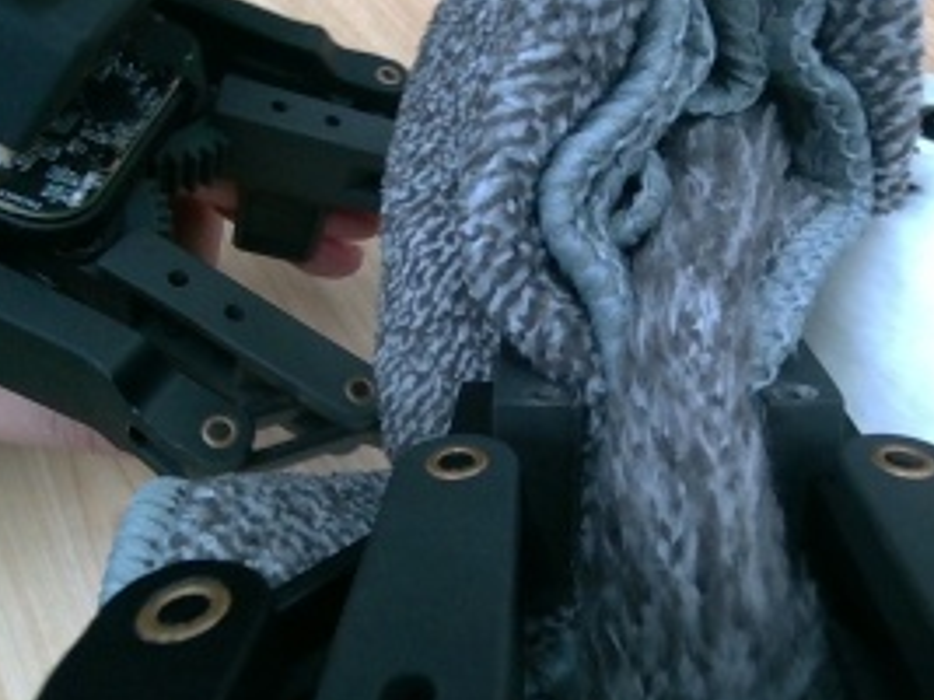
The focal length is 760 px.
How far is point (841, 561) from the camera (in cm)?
6.9
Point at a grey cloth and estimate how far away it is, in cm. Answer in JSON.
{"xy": [652, 134], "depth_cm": 8.2}
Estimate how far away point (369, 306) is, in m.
0.228
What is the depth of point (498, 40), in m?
0.079
